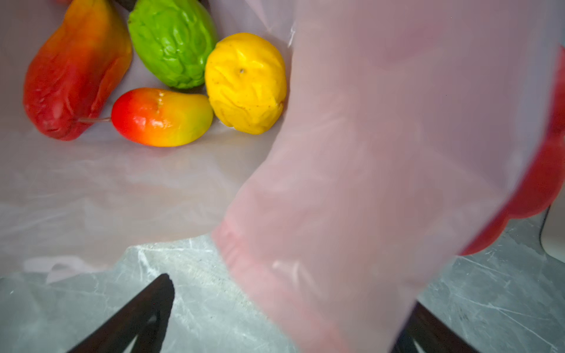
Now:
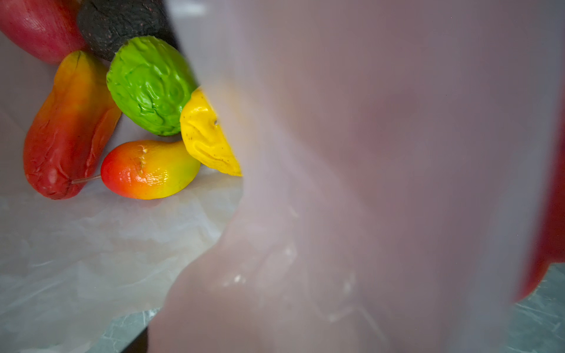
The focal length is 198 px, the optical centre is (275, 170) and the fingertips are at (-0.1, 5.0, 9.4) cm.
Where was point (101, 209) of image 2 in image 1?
[104, 155]
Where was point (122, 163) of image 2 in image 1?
[138, 102]
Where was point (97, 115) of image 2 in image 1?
[108, 58]
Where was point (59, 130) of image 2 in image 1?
[71, 63]
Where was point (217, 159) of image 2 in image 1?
[239, 106]
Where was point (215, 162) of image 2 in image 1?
[236, 110]
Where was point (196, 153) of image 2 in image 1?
[219, 99]
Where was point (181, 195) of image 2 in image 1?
[191, 148]
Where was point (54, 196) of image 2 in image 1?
[54, 134]
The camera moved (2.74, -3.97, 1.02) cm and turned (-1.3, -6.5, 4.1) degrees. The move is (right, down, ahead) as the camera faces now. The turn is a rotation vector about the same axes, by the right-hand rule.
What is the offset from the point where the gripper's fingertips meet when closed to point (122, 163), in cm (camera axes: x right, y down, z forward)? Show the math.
Match in image 1: (138, 102)
Lens distortion: small, but non-square pixels can throw off triangulation
Estimated depth ~ 15.8 cm
Right of the camera = (x - centre x) * depth / focal length = (122 - 275) * 15.8 / 198 = -12.2 cm
Down from the camera = (y - centre y) * depth / focal length = (163 - 170) * 15.8 / 198 = -0.6 cm
Offset = (right, down, depth) - fingertips = (-12.2, -0.6, 15.8) - (-0.1, 5.0, 9.4) = (-12.1, -5.6, 6.4) cm
Between the fingers? no
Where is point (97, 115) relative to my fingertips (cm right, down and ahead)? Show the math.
Match in image 1: (108, 58)
Lens distortion: small, but non-square pixels can throw off triangulation
Estimated depth ~ 17.5 cm
Right of the camera ~ -15.8 cm
Down from the camera ~ -4.6 cm
Offset = (right, down, depth) - fingertips = (-15.8, -4.6, 17.5) - (-0.1, 5.0, 9.4) = (-15.7, -9.6, 8.1) cm
Between the fingers? no
